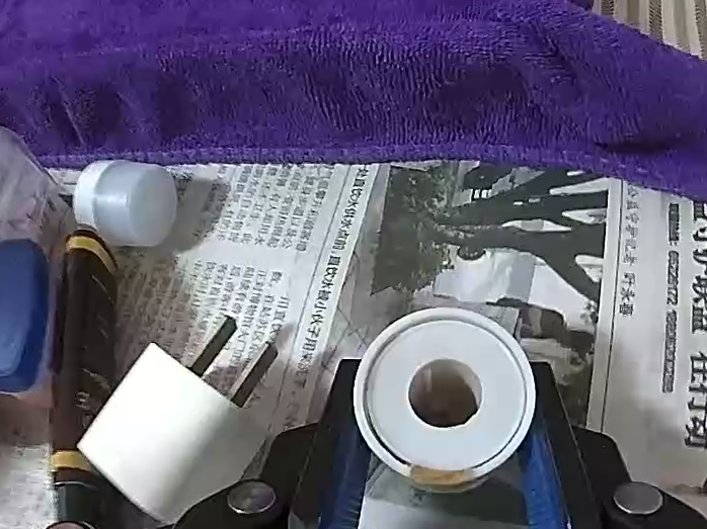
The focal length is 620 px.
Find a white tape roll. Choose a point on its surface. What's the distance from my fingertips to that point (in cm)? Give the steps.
Where the fingertips would meet: pixel (450, 393), depth ≈ 12.9 cm
White tape roll: pixel (445, 384), depth ≈ 10.2 cm
Ahead = object depth − fingertip depth = 10.2 − 12.9 = -2.7 cm
Right of the fingertips ≈ -0.1 cm
Down from the fingertips ≈ -0.9 cm
Straight-line distance = √(ahead² + right² + down²) = √((-2.7)² + (-0.1)² + (-0.9)²) = 2.8 cm
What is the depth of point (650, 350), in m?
0.128
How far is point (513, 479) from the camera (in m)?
0.118
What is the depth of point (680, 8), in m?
0.188
